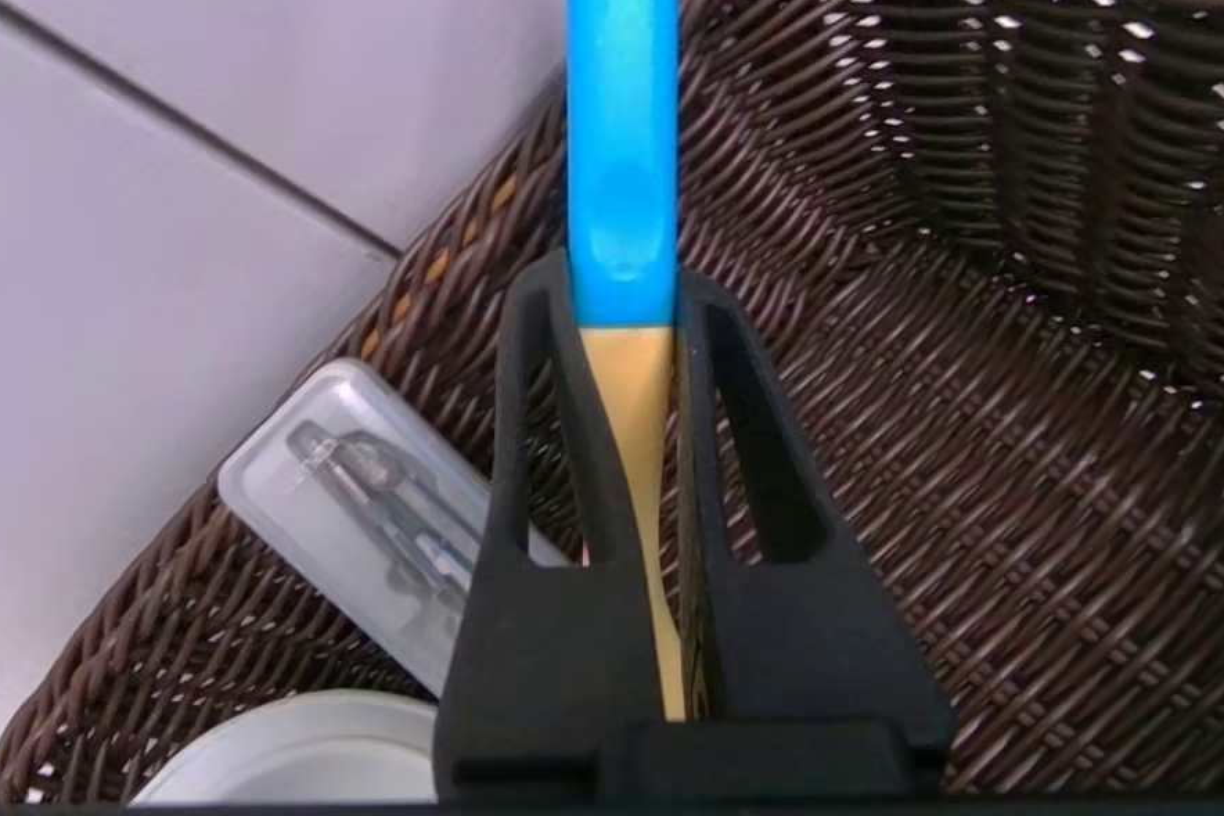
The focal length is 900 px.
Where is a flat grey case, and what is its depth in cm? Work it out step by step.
Position in the image: (355, 491)
Endpoints: (320, 590), (451, 449)
Apparent size = sqrt((451 - 320)^2 + (590 - 449)^2) = 192 px
True size ≈ 3.7 cm
Distance = focal length * true size / apparent size = 900 * 3.7 / 192 = 17.3 cm
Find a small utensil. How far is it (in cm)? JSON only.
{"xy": [621, 54], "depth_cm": 11.8}
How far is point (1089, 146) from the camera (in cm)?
16.7
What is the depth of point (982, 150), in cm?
19.3
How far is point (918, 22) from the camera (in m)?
0.18
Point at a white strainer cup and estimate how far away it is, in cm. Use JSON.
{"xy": [298, 761], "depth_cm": 20.4}
